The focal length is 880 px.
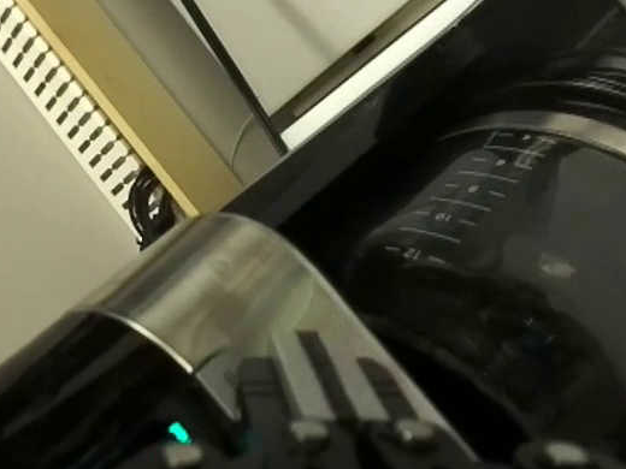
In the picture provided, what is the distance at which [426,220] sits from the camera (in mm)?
304

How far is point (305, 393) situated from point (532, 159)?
8.02 inches

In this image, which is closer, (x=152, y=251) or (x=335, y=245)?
(x=152, y=251)

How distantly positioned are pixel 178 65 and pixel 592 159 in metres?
0.431

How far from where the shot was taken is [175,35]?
2.296 feet

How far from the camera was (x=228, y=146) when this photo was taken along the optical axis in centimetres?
69.4

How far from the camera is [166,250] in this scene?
21.7 centimetres

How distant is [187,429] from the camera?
17.7 centimetres

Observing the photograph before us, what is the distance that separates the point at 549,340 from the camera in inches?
11.00

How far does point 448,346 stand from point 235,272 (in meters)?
0.093

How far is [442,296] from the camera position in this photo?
0.940 feet

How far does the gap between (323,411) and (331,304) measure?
0.231 ft

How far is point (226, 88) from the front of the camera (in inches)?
28.14

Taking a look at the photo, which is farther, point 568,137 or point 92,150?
point 92,150

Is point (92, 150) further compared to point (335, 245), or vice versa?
point (92, 150)

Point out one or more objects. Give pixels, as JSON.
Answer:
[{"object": "small cyan light", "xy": [177, 432]}, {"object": "silver band", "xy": [207, 285]}]

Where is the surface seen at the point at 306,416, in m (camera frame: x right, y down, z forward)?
(-0.001, 0.028, 0.137)

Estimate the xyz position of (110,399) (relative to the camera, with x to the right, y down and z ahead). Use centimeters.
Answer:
(-4.2, 3.4, 17.8)
